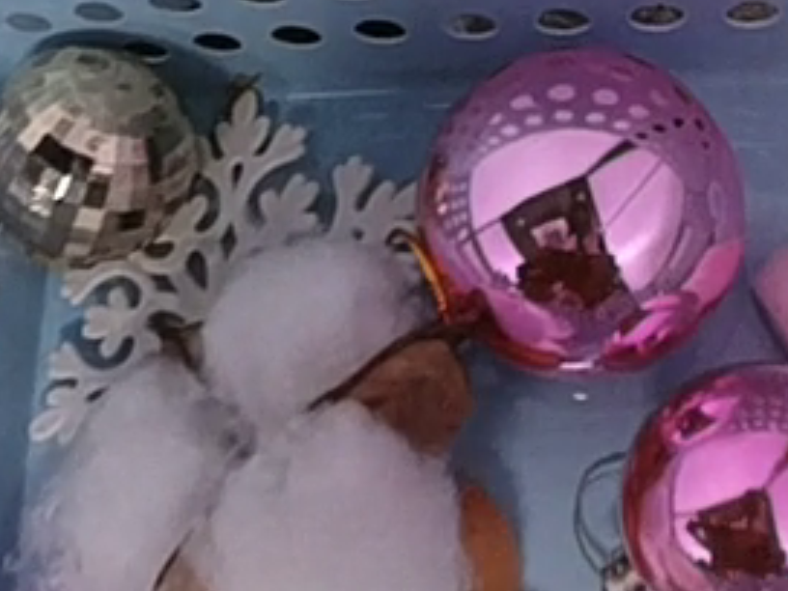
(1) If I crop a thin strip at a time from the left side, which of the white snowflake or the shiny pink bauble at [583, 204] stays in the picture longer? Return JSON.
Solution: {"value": "the shiny pink bauble"}
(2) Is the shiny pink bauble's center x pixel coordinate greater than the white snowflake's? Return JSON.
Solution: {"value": "yes"}
